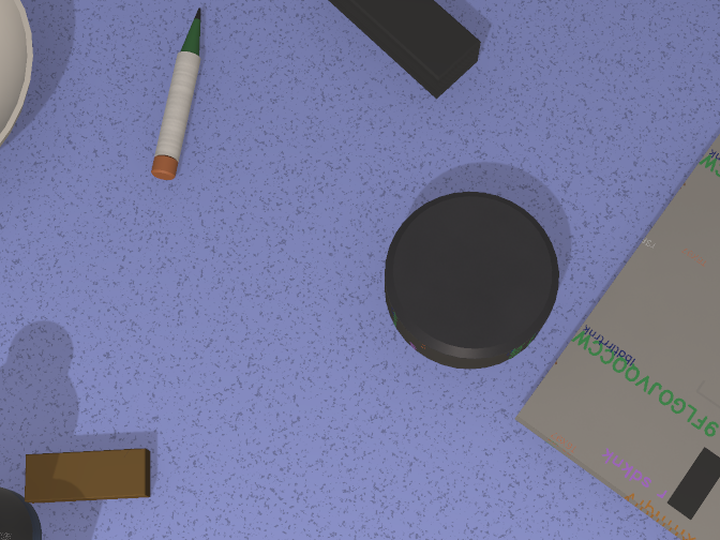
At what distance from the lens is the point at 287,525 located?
54.1cm

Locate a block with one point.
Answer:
(88,476)

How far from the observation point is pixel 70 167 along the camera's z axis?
0.595 m

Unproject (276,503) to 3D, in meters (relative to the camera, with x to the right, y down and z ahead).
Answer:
(-0.041, 0.115, 0.544)

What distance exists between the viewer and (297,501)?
0.544 metres

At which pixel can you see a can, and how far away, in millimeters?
(470,280), 537 millimeters

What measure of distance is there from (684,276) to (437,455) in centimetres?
15.3

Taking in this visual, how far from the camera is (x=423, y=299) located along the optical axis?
0.535 meters

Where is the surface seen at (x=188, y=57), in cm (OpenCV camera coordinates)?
(-9.3, -11.5, 59.8)

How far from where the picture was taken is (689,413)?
54.1 centimetres

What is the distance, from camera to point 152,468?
1.804ft

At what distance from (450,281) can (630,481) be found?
0.422 feet

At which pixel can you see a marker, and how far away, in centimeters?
[178, 105], 59.0 centimeters

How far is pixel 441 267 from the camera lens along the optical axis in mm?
539

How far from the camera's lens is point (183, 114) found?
591mm
